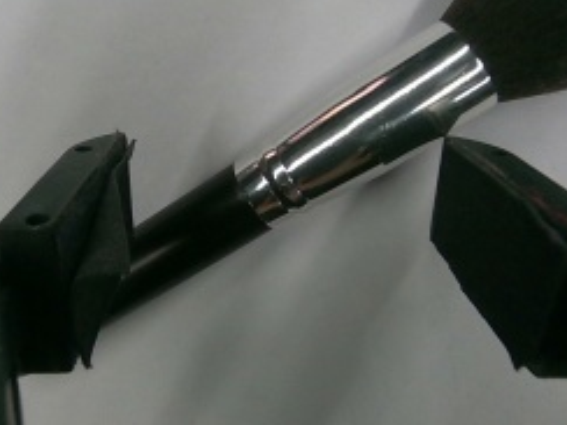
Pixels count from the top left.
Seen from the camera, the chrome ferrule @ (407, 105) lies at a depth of 10 cm.
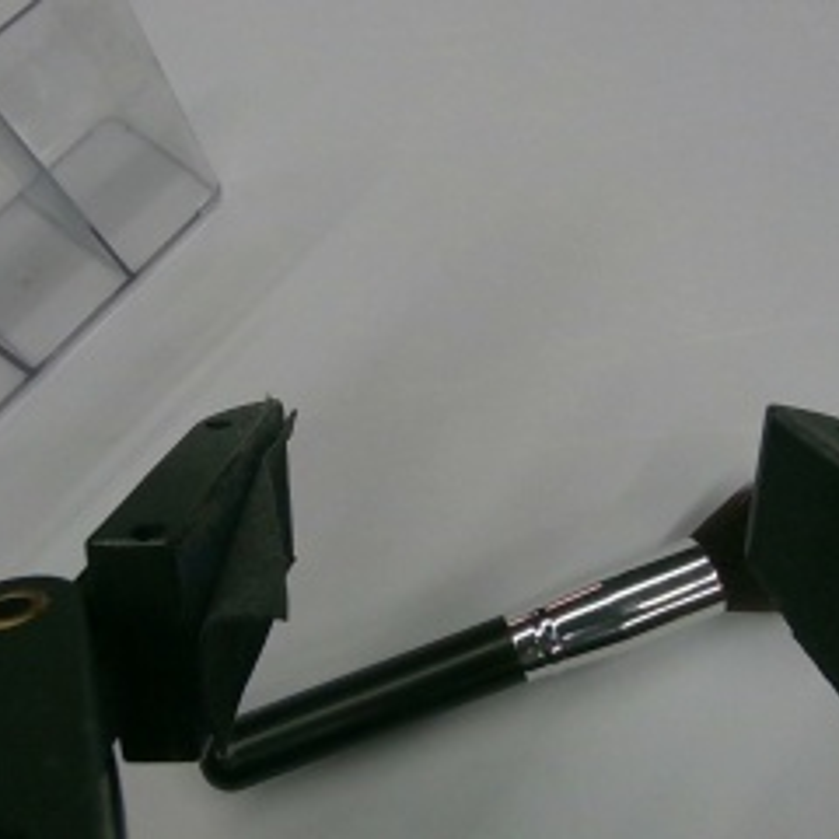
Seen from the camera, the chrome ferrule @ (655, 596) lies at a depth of 18 cm.
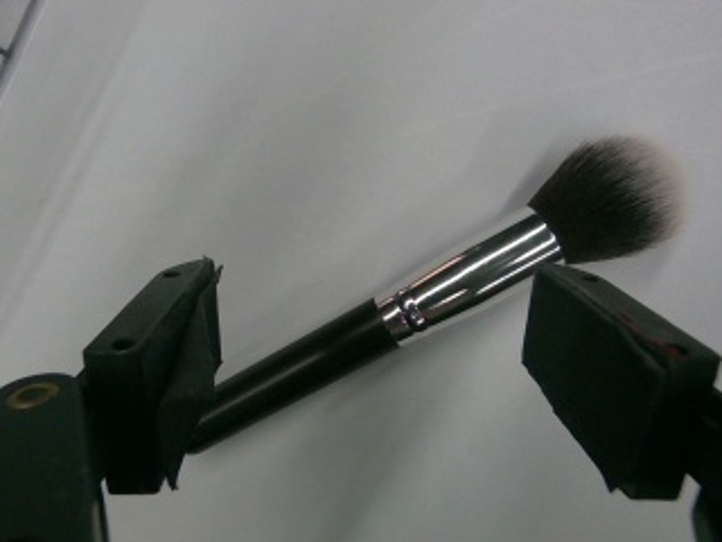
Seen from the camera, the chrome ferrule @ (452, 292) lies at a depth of 14 cm.
